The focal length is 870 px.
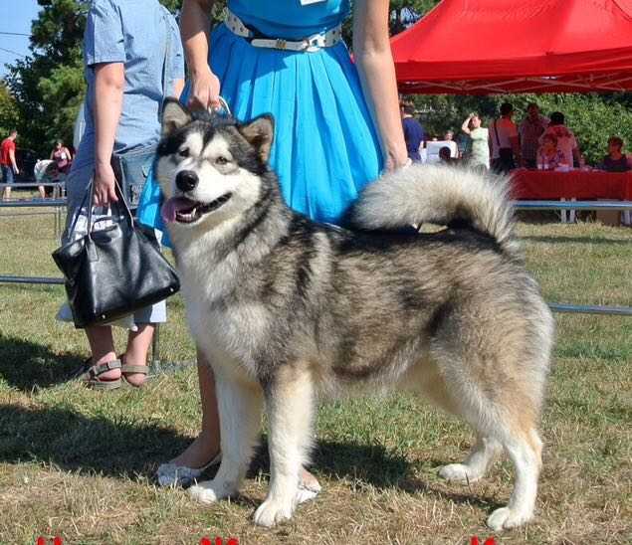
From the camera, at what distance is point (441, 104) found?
113 ft

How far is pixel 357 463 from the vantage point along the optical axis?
11.9ft

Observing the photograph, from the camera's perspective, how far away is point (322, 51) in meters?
3.24

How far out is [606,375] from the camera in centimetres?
495

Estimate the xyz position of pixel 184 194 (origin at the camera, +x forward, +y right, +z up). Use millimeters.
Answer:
(2818, -424, 252)

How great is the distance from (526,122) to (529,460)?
13.3 metres

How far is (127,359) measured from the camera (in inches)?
195

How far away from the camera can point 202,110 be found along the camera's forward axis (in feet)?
10.1

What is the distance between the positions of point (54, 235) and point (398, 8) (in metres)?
20.6

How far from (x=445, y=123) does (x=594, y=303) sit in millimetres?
28306

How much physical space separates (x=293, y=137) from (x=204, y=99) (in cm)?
36

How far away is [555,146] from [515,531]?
40.0 ft

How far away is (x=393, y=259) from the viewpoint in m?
3.09

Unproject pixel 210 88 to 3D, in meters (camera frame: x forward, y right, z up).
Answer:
(3.11, -0.38, 0.66)

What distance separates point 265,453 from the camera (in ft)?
12.5

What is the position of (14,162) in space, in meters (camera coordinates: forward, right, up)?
(26.92, -9.31, 3.39)

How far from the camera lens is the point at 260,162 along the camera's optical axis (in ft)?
9.81

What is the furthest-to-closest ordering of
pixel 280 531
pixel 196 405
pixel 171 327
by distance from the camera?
1. pixel 171 327
2. pixel 196 405
3. pixel 280 531

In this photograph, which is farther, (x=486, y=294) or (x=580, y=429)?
(x=580, y=429)

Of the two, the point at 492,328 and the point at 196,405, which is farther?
the point at 196,405

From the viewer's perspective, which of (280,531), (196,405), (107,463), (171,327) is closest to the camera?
(280,531)

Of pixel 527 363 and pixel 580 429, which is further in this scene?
pixel 580 429

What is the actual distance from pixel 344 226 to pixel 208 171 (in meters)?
0.69
